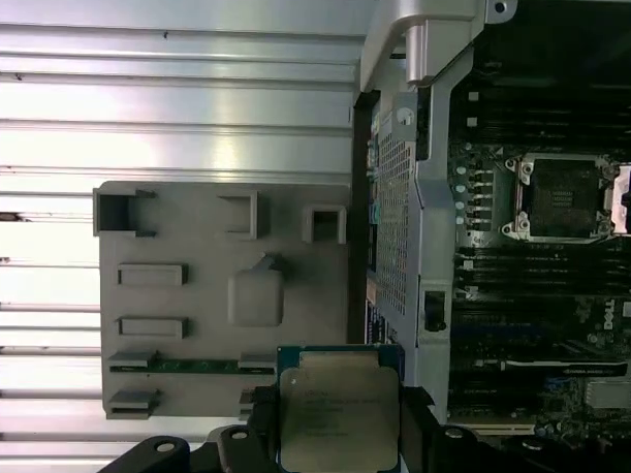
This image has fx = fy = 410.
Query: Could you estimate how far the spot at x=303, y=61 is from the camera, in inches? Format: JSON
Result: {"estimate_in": 13.9}
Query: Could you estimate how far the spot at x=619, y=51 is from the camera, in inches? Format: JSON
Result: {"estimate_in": 10.8}
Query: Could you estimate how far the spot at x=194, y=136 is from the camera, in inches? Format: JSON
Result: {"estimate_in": 13.9}
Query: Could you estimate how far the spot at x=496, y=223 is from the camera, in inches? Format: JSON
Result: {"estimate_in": 13.7}
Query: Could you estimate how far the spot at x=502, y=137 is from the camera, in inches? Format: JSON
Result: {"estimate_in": 13.6}
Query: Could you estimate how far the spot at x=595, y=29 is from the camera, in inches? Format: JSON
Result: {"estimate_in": 9.3}
